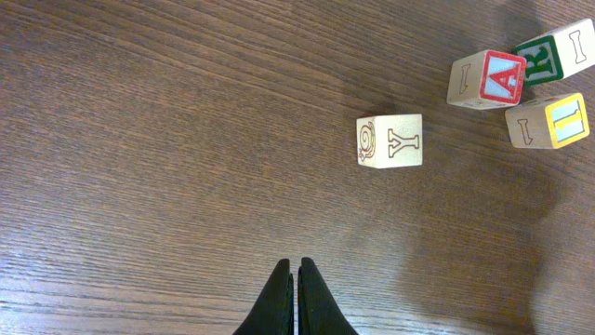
Roughly how far is the lone block @ x=389, y=140 from the yellow block @ x=552, y=121 in the actual scene?
a) 8.5 inches b) 4.5 inches
Answer: b
2.8 inches wide hole, the lone block @ x=389, y=140 pass or not
a) No b) Yes
Answer: b
Camera distance of the lone block @ x=389, y=140?
a) 10.5 inches b) 6.9 inches
Answer: b
Tell me the distance from the camera to the yellow block @ x=552, y=121.
a) 10.9 inches b) 7.6 inches
Answer: b
